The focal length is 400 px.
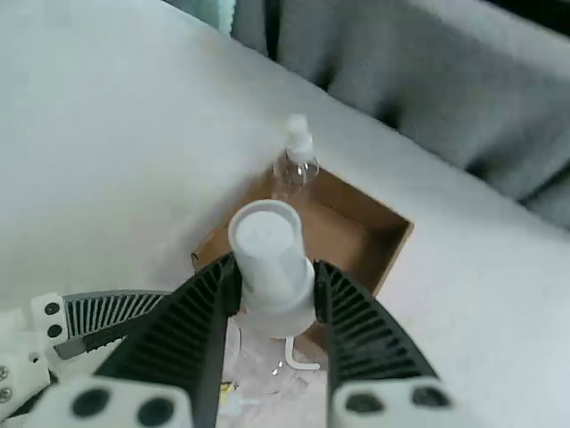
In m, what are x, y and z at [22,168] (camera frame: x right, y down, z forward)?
(-0.298, -0.050, 0.444)

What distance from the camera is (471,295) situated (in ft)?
1.47

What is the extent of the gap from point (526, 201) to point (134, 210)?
0.49 meters

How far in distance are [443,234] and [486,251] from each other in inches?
2.14

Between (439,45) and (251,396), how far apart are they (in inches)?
15.96

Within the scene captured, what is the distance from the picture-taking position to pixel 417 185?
51.5cm

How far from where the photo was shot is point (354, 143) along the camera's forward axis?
0.54m

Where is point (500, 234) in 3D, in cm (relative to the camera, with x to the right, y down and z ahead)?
(25.4, 2.4, 49.4)

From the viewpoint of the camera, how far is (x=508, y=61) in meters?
0.41

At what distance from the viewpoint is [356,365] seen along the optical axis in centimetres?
8.8

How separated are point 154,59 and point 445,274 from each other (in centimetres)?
47.7

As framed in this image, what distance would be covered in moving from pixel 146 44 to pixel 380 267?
45.3 centimetres

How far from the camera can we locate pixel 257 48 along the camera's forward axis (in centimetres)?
60.0

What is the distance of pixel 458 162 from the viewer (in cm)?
54.3

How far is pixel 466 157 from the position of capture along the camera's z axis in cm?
53.3

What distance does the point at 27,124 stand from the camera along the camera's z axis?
475 mm

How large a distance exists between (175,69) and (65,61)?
0.466 feet

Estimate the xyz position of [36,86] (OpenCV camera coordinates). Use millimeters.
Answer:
(-324, -160, 507)
